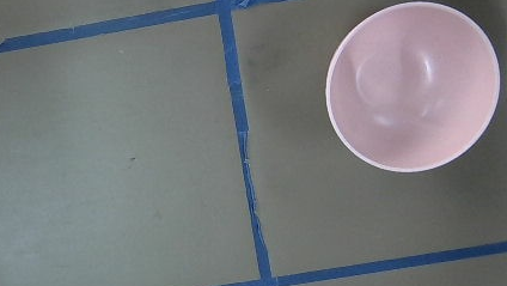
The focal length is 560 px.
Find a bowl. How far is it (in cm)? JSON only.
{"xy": [413, 78], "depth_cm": 42.9}
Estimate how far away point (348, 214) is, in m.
0.463
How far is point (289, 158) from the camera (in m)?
0.453
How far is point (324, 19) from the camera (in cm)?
42.9
